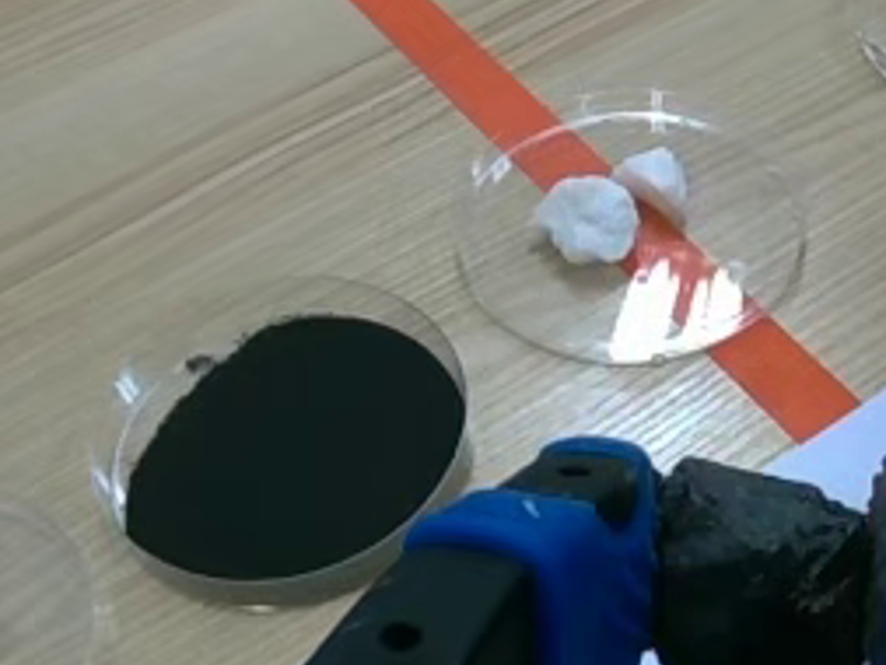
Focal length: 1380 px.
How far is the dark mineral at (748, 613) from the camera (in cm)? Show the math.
Physical size: about 2.2 cm
Edge pixels: (656, 605), (862, 624)
Size in pixels = sqrt((862 - 656)^2 + (624 - 605)^2) = 207 px
Distance from the camera = focal length * physical size / size in pixels = 1380 * 2.2 / 207 = 14.7 cm
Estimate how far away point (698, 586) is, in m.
0.146
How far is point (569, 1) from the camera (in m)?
0.419
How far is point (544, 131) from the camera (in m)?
0.388
